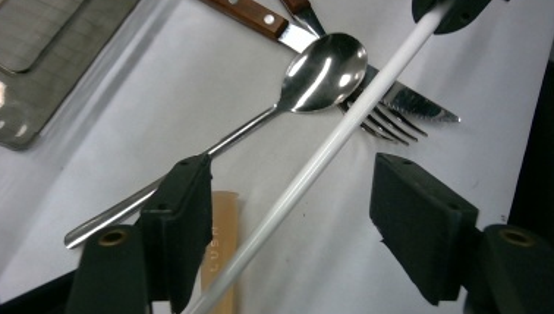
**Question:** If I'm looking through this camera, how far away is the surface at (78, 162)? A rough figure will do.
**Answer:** The camera is 174 mm from the surface at (78, 162).

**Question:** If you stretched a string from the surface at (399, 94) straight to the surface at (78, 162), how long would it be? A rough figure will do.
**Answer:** I get 180 mm.

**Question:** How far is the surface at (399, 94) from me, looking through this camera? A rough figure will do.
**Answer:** Estimated at 171 mm.

